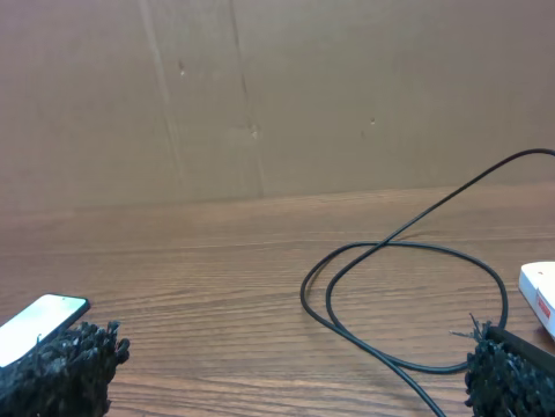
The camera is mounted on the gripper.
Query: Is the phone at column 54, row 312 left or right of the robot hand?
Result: Easy: left.
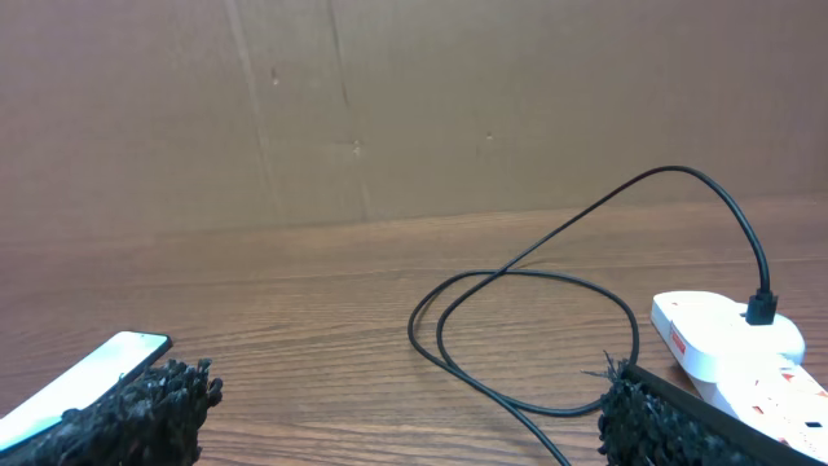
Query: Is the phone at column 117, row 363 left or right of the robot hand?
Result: Easy: left.
